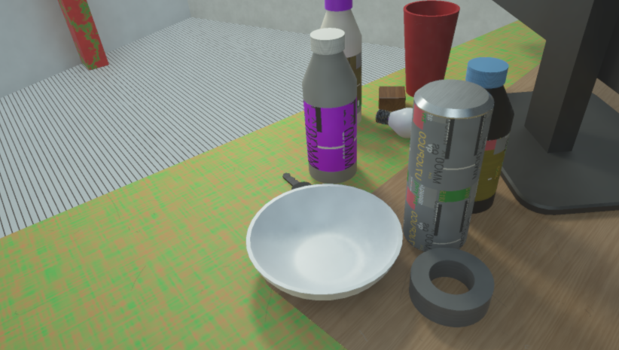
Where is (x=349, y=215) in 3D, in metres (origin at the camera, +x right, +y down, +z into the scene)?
(0.035, 0.036, 0.389)

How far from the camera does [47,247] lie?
40.2cm

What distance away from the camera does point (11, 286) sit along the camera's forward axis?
0.367 metres

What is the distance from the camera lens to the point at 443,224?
339 mm

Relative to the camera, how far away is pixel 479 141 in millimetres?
299

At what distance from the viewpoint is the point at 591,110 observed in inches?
20.19

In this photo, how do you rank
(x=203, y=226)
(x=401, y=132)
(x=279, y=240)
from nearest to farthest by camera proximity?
1. (x=279, y=240)
2. (x=203, y=226)
3. (x=401, y=132)

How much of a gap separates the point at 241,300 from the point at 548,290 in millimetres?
230

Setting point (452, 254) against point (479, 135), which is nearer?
point (479, 135)

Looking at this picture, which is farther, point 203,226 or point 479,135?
point 203,226

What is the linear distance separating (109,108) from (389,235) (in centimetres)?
265.1

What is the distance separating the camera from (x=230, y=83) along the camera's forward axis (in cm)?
283.3

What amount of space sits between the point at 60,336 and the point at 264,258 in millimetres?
157

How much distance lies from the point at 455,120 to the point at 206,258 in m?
0.230

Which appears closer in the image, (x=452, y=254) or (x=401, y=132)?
(x=452, y=254)

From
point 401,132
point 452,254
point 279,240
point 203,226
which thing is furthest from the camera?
point 401,132

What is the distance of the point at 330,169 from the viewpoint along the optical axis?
1.441 feet

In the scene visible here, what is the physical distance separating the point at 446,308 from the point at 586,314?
0.335 feet

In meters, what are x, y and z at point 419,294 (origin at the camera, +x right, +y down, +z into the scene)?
(0.078, 0.084, 0.311)

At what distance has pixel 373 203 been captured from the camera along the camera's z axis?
0.375 m

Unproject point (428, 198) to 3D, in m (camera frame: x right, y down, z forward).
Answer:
(0.088, 0.017, 0.329)

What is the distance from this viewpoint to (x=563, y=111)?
42.2cm

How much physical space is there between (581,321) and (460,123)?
16.4 cm
